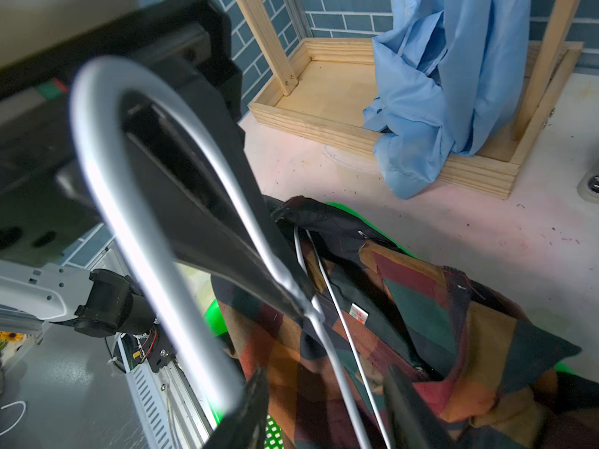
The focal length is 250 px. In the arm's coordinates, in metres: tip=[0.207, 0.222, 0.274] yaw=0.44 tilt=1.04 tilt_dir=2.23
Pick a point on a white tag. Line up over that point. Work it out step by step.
White tag: at (357, 312)
Where the gripper would land: (393, 389)
Error right in the image ~ -0.012 m
Error up in the image ~ 0.057 m
Image right, in the arm's axes = (cos(yaw), sin(yaw)) = (cos(0.44), sin(0.44)) = (0.905, 0.426)
Image up, in the arm's axes = (-sin(yaw), cos(yaw)) = (-0.426, 0.905)
Move = error right * image right + error up * image up = -0.012 * (0.905, 0.426) + 0.057 * (-0.426, 0.905) = (-0.035, 0.046) m
Goal = tip + move = (0.207, 0.222) + (-0.035, 0.046) = (0.172, 0.268) m
Length of the move = sqrt((-0.035)**2 + 0.046**2) = 0.058 m
Lined up before moving (within 0.02 m)? 0.058 >= 0.02, so no
